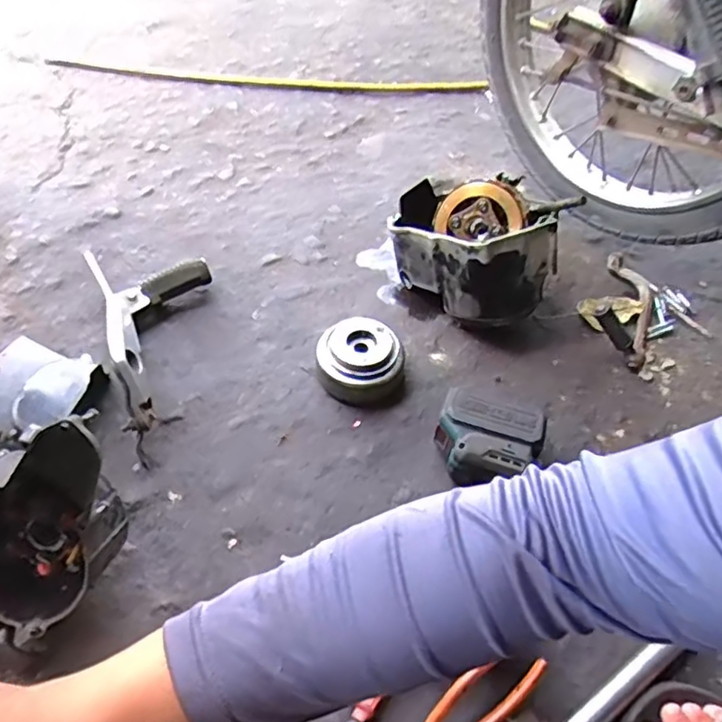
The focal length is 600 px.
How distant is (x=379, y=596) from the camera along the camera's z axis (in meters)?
0.263

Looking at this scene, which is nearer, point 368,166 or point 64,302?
point 64,302

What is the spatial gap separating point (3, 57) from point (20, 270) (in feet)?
2.086

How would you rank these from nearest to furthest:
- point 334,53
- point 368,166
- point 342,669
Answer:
point 342,669, point 368,166, point 334,53

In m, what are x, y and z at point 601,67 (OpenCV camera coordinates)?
(0.282, -0.344, 0.697)

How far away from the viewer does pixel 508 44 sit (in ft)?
2.907

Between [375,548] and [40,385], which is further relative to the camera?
[40,385]

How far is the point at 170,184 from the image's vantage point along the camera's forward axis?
0.985m

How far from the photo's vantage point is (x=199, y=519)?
0.638 metres

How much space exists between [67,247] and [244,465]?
456 mm

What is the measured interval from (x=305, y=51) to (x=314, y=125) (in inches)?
10.86

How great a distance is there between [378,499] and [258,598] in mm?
407

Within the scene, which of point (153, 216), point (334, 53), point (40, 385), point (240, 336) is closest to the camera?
point (40, 385)

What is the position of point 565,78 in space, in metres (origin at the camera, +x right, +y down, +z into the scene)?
(0.264, -0.364, 0.765)

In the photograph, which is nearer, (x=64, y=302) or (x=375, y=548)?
(x=375, y=548)

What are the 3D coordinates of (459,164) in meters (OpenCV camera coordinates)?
(0.174, -0.348, 1.055)

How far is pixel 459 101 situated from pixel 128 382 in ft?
2.935

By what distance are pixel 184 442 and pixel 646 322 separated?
63.8 centimetres

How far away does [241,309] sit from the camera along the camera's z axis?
2.715ft

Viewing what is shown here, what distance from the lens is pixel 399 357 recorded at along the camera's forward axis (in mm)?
738

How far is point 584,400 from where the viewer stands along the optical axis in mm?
756

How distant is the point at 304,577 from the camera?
27.2 centimetres

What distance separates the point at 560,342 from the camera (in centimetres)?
80.1
